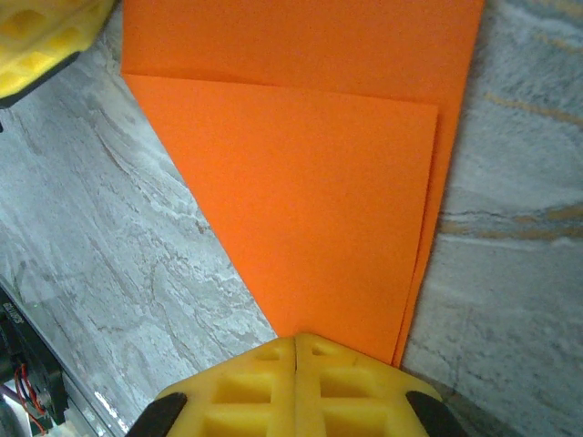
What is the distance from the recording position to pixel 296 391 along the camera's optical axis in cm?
6.4

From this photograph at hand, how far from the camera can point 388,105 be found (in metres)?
0.061

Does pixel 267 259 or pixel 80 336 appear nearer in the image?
pixel 267 259

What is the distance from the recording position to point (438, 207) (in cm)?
6.2

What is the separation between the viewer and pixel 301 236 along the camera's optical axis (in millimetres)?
82

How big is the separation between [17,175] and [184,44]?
0.682 ft

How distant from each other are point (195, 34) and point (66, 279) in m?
0.192

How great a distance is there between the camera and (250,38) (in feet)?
0.255

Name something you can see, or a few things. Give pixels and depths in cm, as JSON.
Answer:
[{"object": "paper", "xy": [319, 209], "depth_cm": 7.7}]

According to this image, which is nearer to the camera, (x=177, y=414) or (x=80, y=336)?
(x=177, y=414)

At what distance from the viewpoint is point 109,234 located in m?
0.158

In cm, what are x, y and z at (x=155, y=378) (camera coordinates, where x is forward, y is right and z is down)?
(16.7, -6.5, 7.5)

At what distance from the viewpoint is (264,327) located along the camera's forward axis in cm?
10.3

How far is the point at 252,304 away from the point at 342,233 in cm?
4.3

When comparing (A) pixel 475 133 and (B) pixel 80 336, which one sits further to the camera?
(B) pixel 80 336

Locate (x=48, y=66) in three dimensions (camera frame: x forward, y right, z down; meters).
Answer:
(0.112, -0.078, -0.049)

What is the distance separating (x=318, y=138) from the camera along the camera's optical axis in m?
0.072

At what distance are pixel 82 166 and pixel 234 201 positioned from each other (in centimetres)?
10.4
